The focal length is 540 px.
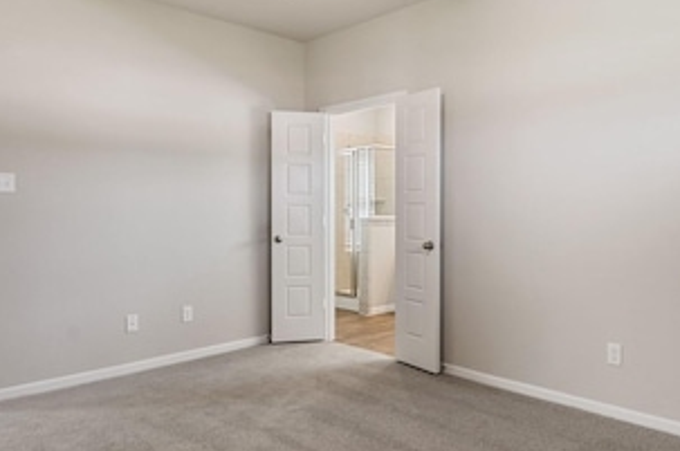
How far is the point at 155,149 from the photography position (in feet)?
14.5

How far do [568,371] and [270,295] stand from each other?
8.97ft

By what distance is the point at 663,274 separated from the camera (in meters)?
2.92

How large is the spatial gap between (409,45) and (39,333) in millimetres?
3441

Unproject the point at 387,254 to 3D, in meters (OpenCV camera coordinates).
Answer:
(0.61, 0.34, 6.46)

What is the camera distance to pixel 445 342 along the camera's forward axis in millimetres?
4088

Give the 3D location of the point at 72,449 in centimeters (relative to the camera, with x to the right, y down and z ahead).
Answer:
(-135, 116, 295)

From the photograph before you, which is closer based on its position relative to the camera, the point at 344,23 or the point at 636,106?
the point at 636,106

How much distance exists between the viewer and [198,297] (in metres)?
4.67

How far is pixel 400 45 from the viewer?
4.41 m

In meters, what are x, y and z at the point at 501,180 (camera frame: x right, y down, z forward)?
(1.16, -0.32, 3.70)

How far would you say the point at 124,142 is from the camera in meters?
4.25

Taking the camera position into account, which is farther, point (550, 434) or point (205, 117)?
point (205, 117)

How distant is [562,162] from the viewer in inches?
132

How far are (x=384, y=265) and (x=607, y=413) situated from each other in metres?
3.54

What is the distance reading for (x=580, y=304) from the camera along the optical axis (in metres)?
3.29

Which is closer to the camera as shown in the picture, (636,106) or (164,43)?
(636,106)

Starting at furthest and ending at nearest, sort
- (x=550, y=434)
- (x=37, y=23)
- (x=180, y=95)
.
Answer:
(x=180, y=95) → (x=37, y=23) → (x=550, y=434)

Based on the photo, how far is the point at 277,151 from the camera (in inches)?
197

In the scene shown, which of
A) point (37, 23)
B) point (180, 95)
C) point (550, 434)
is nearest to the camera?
point (550, 434)

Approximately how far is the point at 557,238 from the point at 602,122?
0.78m

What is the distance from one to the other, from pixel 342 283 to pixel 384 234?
3.27 feet

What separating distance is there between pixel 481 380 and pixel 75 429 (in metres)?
2.58
